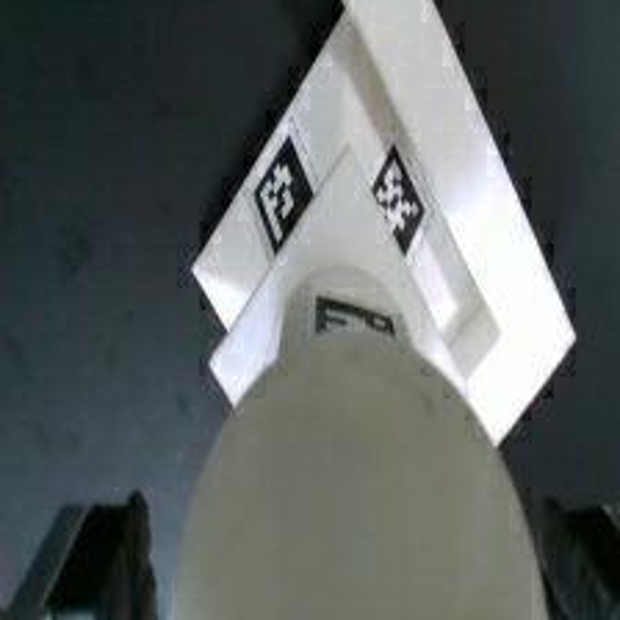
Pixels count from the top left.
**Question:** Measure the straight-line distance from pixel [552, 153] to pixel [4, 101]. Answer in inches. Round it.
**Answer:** 9 in

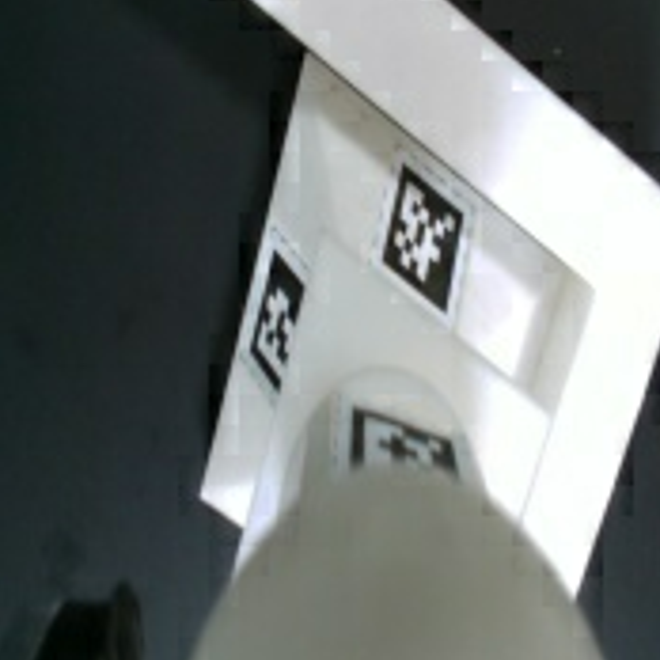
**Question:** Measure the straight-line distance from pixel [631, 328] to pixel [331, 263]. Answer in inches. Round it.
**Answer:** 3 in

